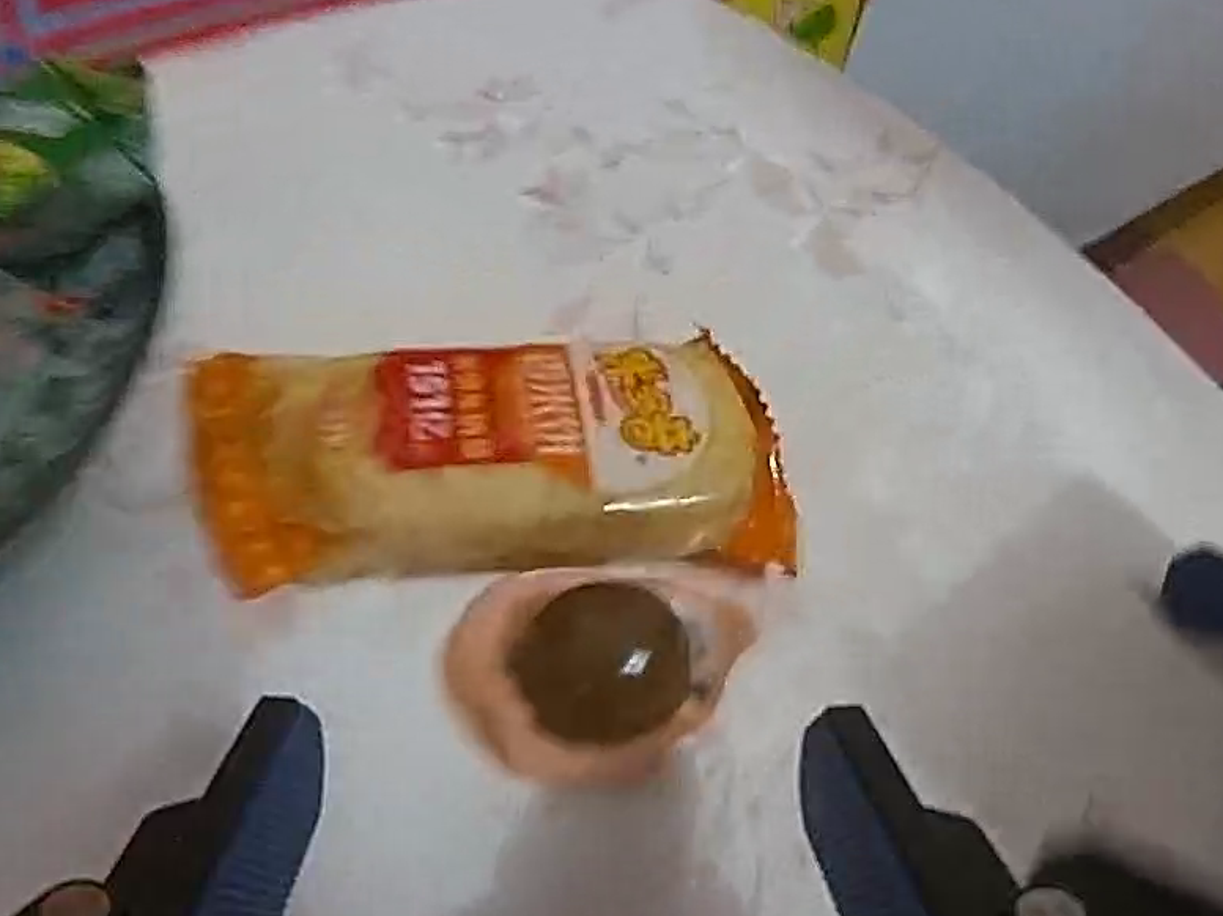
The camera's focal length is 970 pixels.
The real-world width of the round brown sweet is close to 26 millimetres.
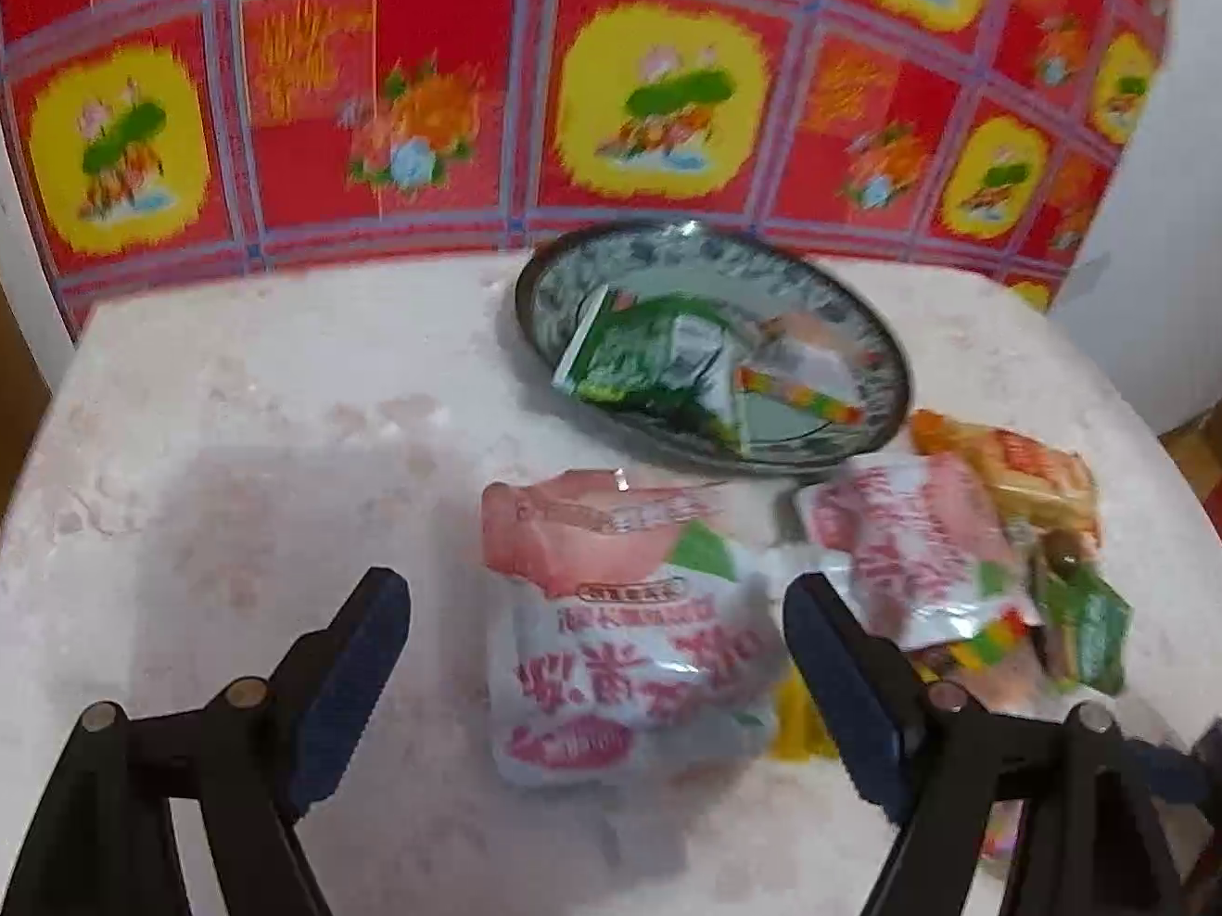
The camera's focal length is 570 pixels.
The real-world width of the green packet @ (665, 354) is close to 57 millimetres.
